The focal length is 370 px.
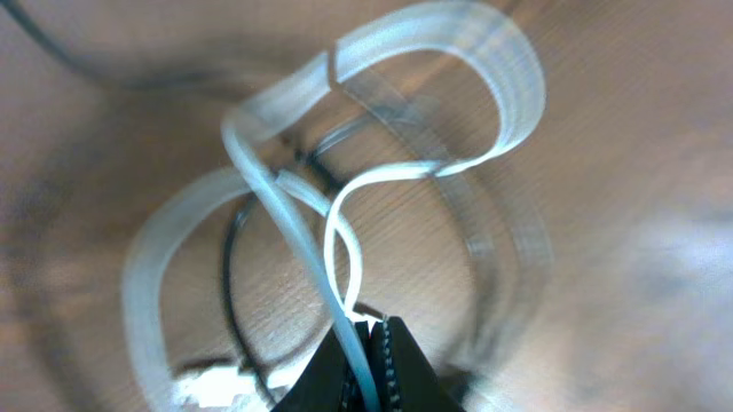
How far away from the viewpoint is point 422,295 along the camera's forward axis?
22.7cm

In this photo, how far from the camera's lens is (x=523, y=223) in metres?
0.254

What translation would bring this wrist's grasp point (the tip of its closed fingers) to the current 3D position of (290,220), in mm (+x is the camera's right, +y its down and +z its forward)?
(-44, -26, 119)

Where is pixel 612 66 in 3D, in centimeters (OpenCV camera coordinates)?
(19.9, -11.4, 30.1)

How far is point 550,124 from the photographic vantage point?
27.5 cm

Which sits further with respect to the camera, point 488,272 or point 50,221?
point 488,272

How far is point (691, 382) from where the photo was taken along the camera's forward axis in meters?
0.266

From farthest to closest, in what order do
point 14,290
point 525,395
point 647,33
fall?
1. point 647,33
2. point 525,395
3. point 14,290

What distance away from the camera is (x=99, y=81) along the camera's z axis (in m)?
0.202

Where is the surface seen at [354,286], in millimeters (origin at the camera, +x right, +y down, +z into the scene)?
(-8, 47, 217)

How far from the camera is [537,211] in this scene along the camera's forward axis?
0.848ft

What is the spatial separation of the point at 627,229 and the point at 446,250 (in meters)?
0.150

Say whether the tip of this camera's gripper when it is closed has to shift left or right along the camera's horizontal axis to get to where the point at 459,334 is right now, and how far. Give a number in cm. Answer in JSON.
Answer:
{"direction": "right", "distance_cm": 5.7}

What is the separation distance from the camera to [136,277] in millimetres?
190

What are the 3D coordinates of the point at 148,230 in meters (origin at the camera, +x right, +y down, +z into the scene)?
(-0.117, 0.013, 0.195)

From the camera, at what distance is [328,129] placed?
0.230 m

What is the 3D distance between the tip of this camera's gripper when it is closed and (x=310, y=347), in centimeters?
12.3

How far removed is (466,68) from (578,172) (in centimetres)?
11.3

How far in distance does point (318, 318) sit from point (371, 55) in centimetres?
17.1

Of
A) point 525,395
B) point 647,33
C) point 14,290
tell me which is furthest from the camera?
point 647,33

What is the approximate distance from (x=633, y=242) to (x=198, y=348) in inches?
11.88

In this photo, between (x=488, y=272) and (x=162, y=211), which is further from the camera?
(x=488, y=272)

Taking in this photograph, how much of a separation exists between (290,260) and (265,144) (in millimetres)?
69

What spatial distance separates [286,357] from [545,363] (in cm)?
16.5

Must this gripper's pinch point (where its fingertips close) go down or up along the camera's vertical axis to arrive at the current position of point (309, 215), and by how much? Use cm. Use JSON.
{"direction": "up", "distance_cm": 2.8}

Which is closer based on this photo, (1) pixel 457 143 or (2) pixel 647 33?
(1) pixel 457 143

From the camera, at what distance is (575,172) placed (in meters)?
0.273
